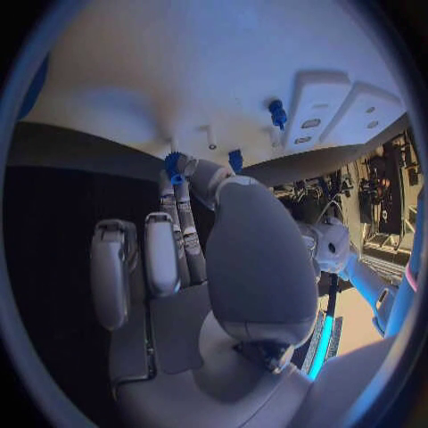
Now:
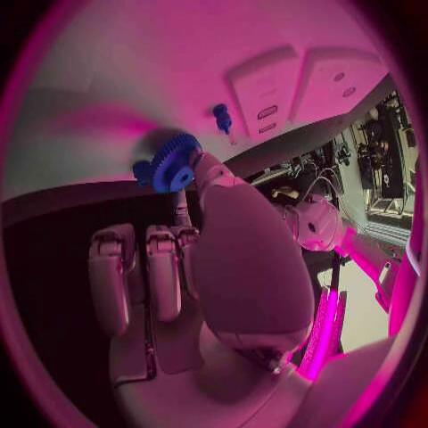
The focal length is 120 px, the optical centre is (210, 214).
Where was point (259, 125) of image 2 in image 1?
[298, 134]
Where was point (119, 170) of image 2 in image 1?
[150, 136]
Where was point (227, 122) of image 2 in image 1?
[283, 119]
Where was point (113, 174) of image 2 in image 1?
[141, 138]
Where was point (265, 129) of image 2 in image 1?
[300, 141]
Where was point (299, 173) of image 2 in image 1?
[302, 197]
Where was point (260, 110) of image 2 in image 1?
[307, 119]
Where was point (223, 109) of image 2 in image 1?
[280, 106]
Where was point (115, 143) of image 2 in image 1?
[166, 91]
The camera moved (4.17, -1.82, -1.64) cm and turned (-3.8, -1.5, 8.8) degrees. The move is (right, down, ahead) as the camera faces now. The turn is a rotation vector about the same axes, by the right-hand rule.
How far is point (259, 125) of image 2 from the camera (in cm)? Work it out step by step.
Same point in image 1: (298, 134)
Lens distortion: too large to triangulate
Estimated depth ≈ 12.3 cm
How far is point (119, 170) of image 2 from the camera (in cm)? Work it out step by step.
Same point in image 1: (150, 136)
Lens distortion: too large to triangulate
Estimated depth ≈ 11.7 cm
